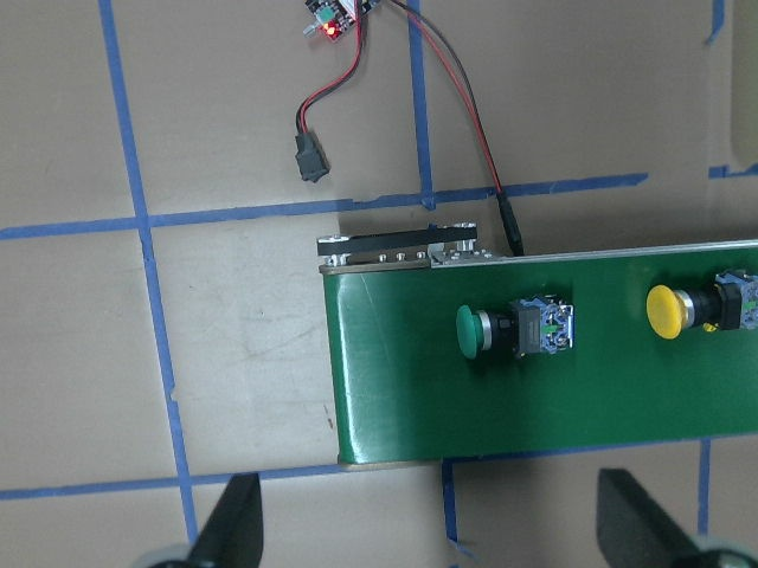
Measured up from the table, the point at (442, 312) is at seventy-five millimetres.
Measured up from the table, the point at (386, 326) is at seventy-five millimetres.
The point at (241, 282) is zero millimetres above the table.
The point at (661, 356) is seventy-four millimetres above the table.
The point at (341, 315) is seventy-five millimetres above the table.
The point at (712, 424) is seventy-three millimetres above the table.
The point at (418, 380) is seventy-six millimetres above the table.
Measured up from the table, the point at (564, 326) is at ninety-eight millimetres.
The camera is four hundred sixty-six millimetres above the table.
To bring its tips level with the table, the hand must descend three hundred nineteen millimetres.
